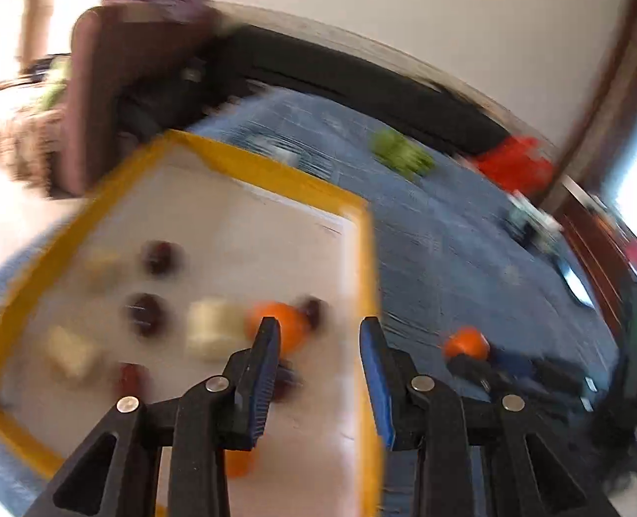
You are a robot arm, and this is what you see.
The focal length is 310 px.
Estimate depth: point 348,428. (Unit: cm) Close to 18.2 centimetres.
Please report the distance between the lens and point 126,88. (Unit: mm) Looks like 999 millimetres.
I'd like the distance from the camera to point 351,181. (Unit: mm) It's roughly 429 millimetres from the lens.
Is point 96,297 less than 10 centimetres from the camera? no
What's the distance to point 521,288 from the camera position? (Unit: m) The camera is 0.400 metres from point 521,288.
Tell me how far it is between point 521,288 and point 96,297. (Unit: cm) ~52.7 centimetres
